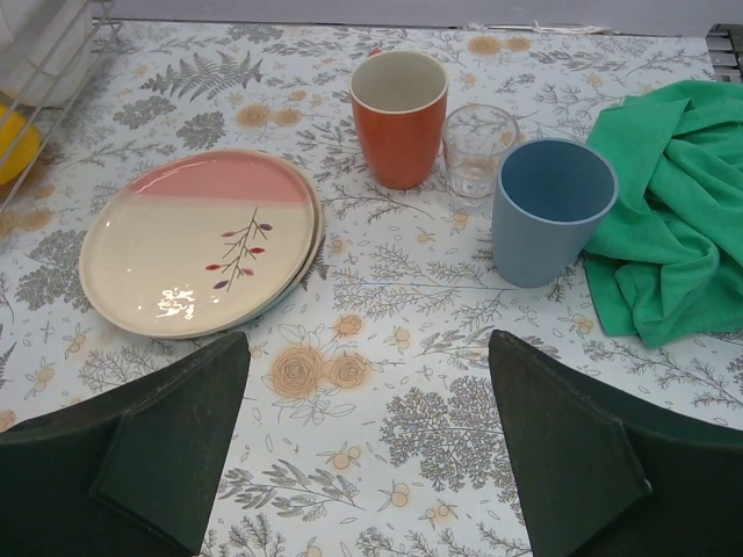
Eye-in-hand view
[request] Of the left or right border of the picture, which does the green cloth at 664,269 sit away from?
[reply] left
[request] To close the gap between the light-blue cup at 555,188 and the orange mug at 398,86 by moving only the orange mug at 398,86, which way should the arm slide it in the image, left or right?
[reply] right
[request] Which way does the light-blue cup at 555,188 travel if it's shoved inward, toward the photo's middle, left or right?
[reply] left
